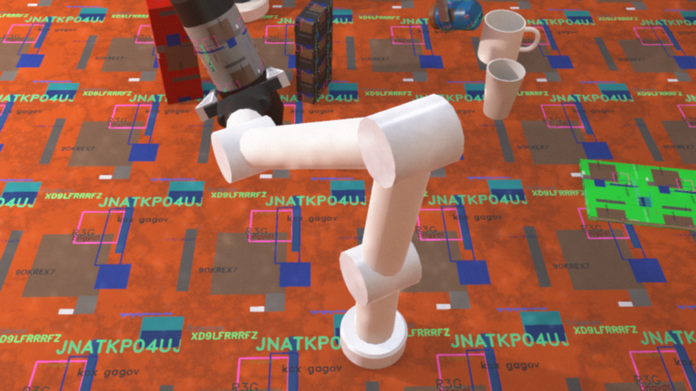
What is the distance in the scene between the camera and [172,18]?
46.49 inches

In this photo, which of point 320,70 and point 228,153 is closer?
point 228,153

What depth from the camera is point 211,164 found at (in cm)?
119.8

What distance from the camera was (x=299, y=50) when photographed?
4.063ft

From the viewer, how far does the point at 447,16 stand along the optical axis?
4.353 feet

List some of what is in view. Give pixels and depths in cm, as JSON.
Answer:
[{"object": "cup", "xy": [502, 89], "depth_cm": 124.0}, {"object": "box", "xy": [174, 53], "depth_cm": 123.1}, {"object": "bottle", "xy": [226, 48], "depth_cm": 105.0}]

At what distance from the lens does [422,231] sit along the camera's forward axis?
1.105m

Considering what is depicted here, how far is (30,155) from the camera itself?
1200 millimetres

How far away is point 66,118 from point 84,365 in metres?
0.534

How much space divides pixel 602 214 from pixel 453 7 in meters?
0.495

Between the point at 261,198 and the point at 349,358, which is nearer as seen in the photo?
the point at 349,358

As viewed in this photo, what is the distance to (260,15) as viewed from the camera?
59.47 inches

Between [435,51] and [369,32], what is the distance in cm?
15.4

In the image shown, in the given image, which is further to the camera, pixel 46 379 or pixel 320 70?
pixel 320 70

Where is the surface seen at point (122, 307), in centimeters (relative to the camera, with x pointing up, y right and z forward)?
(-16.2, -32.6, 98.9)

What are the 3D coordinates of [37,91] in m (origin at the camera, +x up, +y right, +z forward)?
(0.202, -0.599, 1.322)

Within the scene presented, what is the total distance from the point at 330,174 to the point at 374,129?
56.4 cm

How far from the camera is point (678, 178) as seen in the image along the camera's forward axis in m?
1.193
